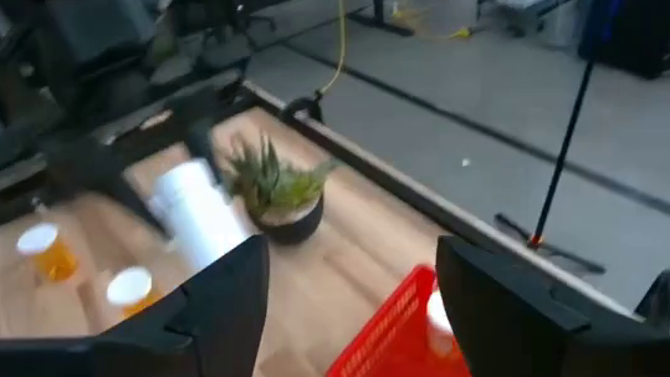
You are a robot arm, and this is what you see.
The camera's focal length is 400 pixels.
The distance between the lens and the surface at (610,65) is 245 cm.
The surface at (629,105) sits 214 cm from the camera.
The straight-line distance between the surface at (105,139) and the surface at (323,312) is 30 cm.
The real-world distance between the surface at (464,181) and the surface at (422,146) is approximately 32 cm.
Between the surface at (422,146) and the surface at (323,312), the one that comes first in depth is the surface at (323,312).
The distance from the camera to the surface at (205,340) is 6 cm.
